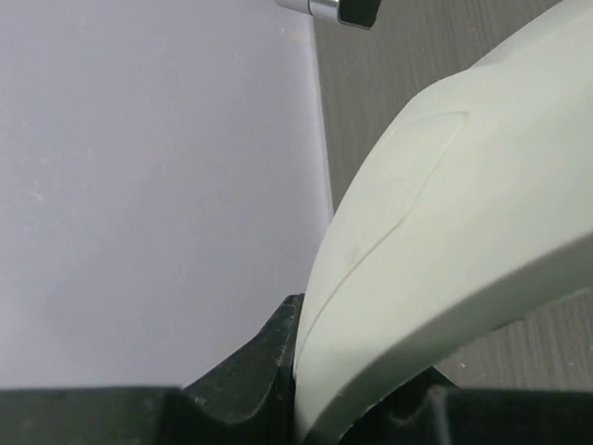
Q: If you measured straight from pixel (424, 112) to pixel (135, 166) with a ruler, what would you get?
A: About 23.6in apart.
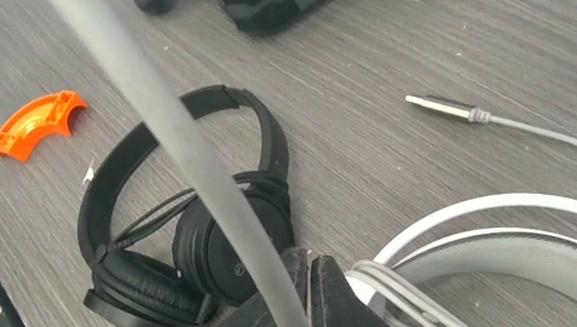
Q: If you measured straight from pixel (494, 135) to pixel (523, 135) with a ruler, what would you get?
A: About 0.7in apart.
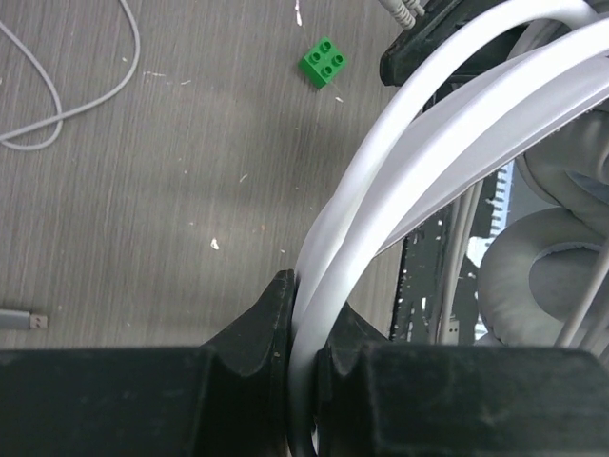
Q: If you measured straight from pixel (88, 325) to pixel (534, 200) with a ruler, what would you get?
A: About 19.4in apart.
